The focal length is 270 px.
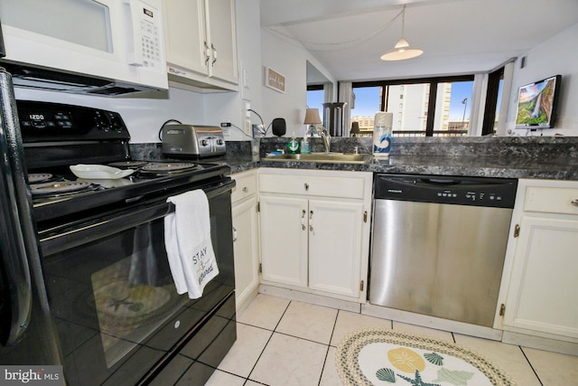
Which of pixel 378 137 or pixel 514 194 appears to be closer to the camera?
pixel 514 194

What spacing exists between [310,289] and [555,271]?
47.8 inches

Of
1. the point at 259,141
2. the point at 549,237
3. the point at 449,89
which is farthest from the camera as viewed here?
the point at 449,89

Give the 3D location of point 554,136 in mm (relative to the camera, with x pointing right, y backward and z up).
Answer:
(1540, -1582, 331)

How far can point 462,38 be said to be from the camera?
3.85 meters

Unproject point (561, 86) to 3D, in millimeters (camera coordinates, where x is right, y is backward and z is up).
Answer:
(2115, -2115, 828)

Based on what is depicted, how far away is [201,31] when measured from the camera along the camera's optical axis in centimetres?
143

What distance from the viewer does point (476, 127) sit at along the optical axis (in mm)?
5711

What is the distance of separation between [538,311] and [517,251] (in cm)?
32

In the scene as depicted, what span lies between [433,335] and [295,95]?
10.9ft

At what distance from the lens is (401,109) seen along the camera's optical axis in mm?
6227

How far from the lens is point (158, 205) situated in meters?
0.81

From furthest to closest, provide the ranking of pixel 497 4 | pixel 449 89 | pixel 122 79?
pixel 449 89, pixel 497 4, pixel 122 79

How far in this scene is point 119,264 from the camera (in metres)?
0.73

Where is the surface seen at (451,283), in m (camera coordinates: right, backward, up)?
(0.85, -1.42, -0.47)

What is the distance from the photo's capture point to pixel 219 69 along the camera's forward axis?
160 centimetres

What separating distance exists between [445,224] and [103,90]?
170 centimetres

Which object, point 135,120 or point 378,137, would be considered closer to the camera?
point 135,120

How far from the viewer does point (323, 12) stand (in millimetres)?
2256

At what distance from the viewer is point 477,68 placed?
553 centimetres

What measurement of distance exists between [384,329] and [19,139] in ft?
5.51

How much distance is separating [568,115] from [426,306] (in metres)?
1.83

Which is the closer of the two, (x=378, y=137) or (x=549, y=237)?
(x=549, y=237)
